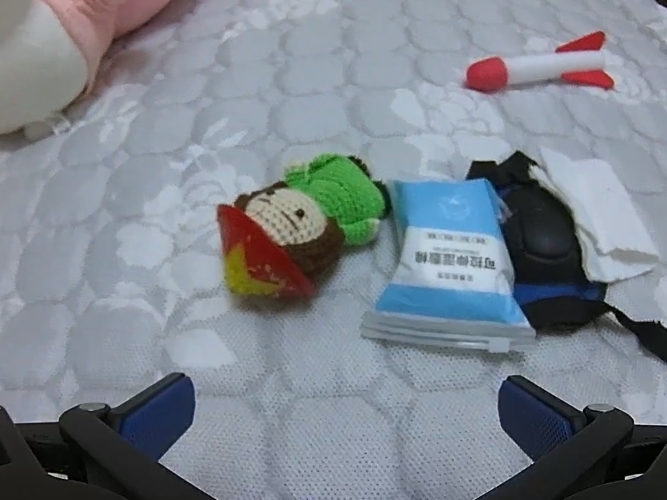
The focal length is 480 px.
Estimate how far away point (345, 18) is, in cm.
51.9
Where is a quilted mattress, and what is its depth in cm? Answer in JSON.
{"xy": [50, 274], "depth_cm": 30.1}
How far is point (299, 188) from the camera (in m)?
0.30
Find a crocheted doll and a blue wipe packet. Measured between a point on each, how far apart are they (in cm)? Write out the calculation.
Crocheted doll: at (285, 234), depth ≈ 26.5 cm
Blue wipe packet: at (452, 288), depth ≈ 25.8 cm
Offset across the image ≈ 9.7 cm
Depth offset = 26.5 - 25.8 = 0.7 cm
Distance = sqrt(offset across the image^2 + depth offset^2) = sqrt(9.7^2 + 0.7^2) = 9.7 cm
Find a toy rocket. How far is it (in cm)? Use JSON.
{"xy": [579, 61], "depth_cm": 43.0}
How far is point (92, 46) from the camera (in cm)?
38.5
